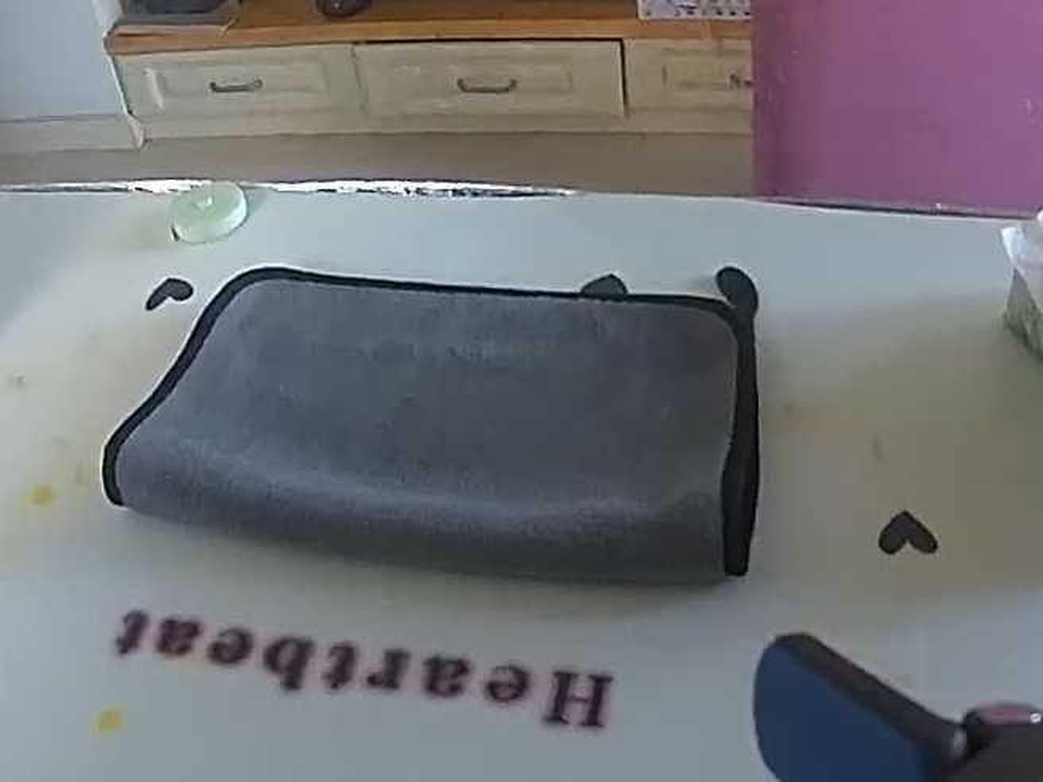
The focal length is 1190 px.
the gray towel z-depth (cm): 57.9
the gray towel end-to-end length (cm): 30.1
